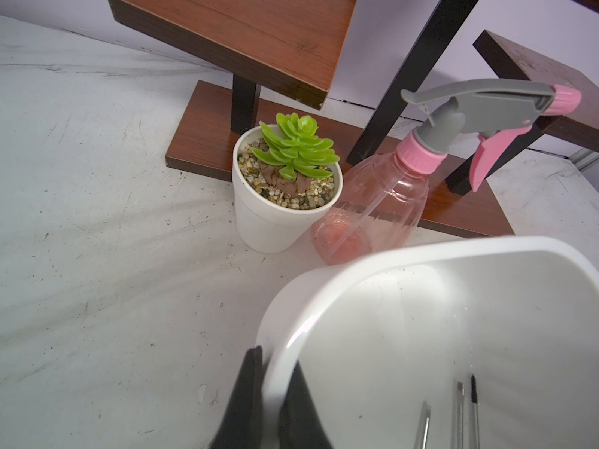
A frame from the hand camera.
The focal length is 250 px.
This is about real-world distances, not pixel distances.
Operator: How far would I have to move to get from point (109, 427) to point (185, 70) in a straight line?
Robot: 41 centimetres.
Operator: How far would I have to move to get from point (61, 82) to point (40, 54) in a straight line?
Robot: 6 centimetres.
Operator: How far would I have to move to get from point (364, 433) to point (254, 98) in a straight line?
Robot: 28 centimetres.
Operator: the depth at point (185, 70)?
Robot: 37 centimetres.
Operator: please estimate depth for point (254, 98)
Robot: 26 centimetres.
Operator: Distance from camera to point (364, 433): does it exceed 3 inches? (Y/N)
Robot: Y.
